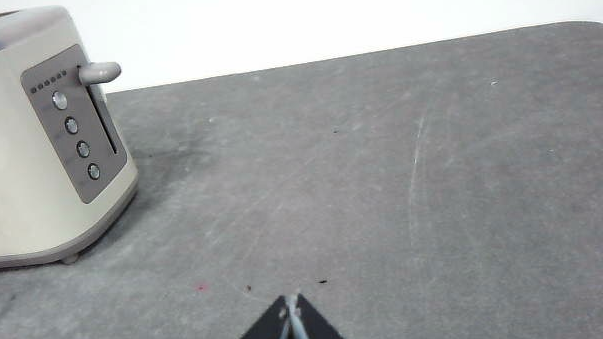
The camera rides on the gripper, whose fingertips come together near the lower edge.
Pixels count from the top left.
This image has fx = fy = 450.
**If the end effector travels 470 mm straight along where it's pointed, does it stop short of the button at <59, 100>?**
no

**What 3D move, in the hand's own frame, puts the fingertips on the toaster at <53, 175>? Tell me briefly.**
Move 180 mm left, 21 mm down and 227 mm forward.

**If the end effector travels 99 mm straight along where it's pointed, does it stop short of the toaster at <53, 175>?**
yes

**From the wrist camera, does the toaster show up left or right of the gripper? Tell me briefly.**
Going by the photo, left.

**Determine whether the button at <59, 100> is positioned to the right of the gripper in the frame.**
no

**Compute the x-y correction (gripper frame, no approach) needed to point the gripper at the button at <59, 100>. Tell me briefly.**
Move 176 mm left and 32 mm up.

